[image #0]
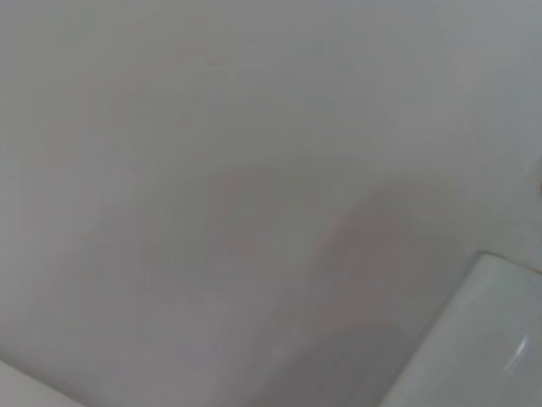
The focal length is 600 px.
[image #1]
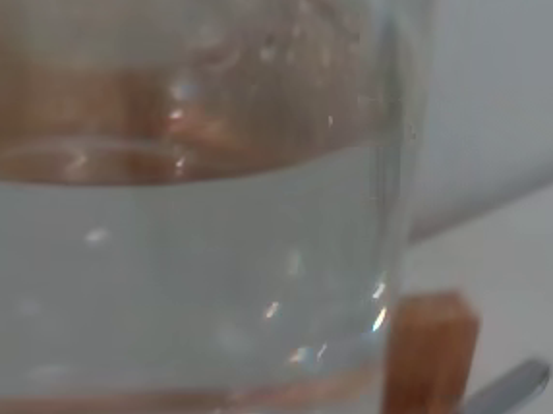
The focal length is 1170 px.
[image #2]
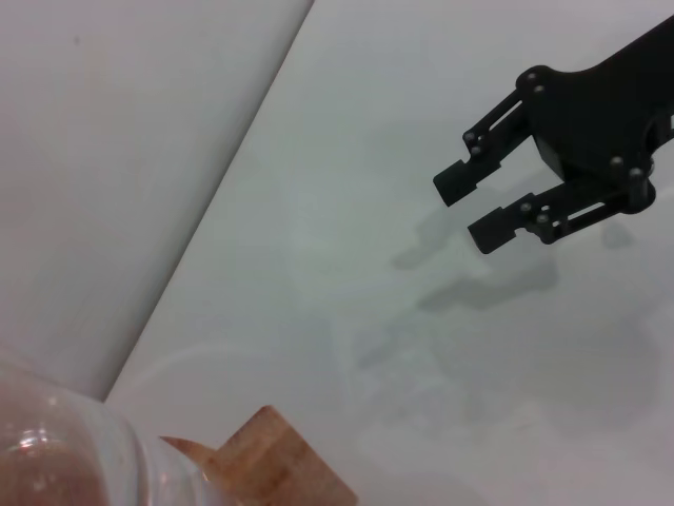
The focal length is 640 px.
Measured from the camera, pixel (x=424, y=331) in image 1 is 12.9 in away.
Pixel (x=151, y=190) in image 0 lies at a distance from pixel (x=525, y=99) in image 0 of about 10.6 in.
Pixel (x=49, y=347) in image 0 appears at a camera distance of 15.2 in.
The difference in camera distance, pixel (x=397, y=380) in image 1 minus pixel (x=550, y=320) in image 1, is -9.6 in.
